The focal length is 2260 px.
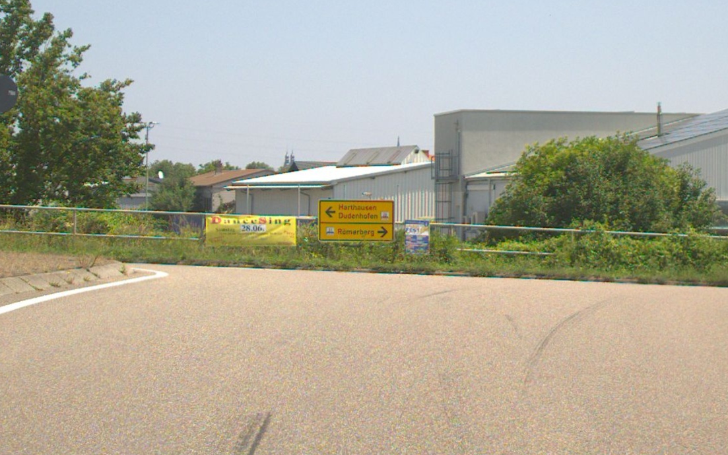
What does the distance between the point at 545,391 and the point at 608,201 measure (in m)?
51.9

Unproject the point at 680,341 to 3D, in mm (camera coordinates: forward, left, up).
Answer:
(18833, -2631, -943)

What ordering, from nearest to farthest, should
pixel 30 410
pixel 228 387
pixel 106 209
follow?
pixel 30 410 < pixel 228 387 < pixel 106 209

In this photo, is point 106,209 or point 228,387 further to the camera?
point 106,209

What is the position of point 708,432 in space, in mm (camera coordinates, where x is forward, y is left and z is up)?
(12416, -1890, -1117)

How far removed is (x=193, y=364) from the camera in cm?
1475

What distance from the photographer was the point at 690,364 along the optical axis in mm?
16621

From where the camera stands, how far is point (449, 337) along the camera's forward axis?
17.9m

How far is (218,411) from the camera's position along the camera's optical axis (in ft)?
40.6

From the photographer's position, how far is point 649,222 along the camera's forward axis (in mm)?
65326

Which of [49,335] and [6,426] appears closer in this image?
[6,426]

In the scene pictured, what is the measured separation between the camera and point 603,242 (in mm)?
54695

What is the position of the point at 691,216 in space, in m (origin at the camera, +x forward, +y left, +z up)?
(65.25, -9.45, 0.31)

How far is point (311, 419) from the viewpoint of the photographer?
12.2 metres

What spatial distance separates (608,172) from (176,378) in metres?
52.9

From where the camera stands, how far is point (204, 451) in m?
10.8

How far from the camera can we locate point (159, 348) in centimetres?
1586

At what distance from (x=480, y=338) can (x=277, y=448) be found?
282 inches

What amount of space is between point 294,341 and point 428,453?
6032mm

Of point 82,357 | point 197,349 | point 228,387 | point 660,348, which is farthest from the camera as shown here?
point 660,348

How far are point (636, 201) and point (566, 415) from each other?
176 feet

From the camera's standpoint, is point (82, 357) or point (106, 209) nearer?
point (82, 357)

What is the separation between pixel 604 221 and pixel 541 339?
37.1m
